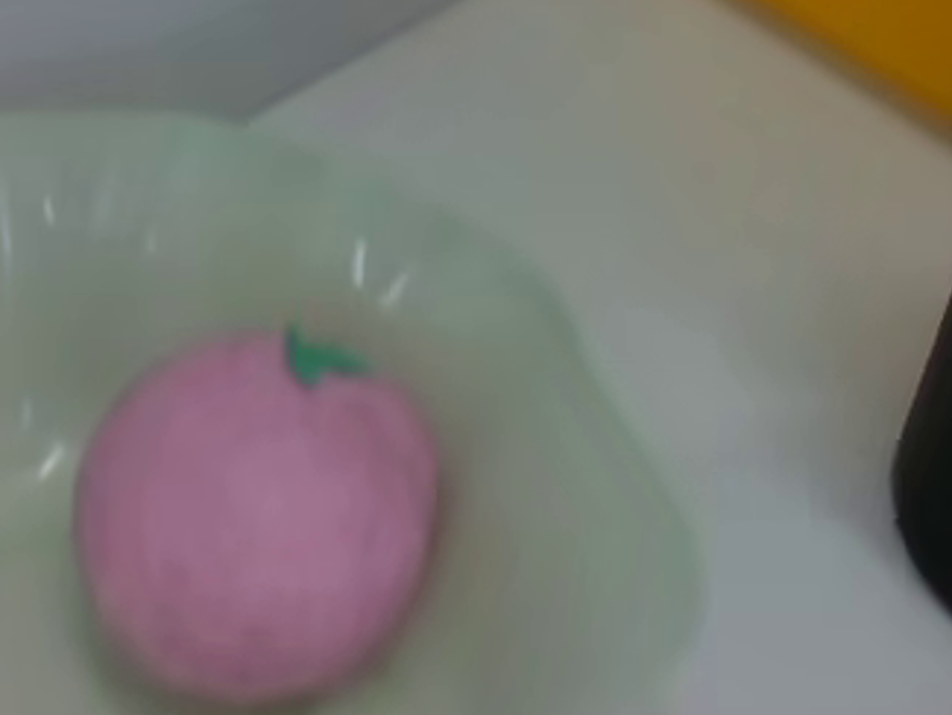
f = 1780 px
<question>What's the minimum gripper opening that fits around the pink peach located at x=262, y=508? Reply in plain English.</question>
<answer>My estimate is 2.5 inches.</answer>
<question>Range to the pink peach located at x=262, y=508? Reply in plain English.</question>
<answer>It's roughly 11.7 inches from the lens.</answer>
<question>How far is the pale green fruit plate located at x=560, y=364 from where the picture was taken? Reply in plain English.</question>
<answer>I'd estimate 13.0 inches.</answer>
